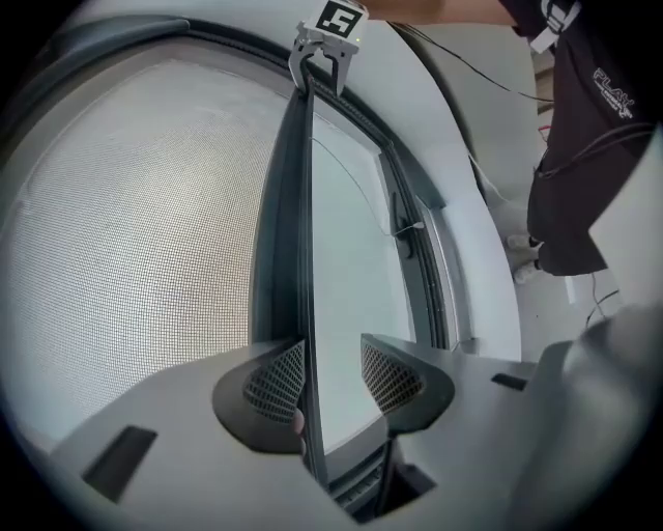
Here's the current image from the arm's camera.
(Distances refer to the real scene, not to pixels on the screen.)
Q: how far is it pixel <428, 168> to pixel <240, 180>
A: Approximately 87 centimetres.
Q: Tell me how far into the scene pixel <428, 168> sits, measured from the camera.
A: Approximately 66 centimetres.
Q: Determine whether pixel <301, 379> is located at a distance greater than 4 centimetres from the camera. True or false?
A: True.
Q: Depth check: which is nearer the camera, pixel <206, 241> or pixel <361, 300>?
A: Pixel <206, 241>.
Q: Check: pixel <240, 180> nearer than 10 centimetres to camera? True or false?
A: False.
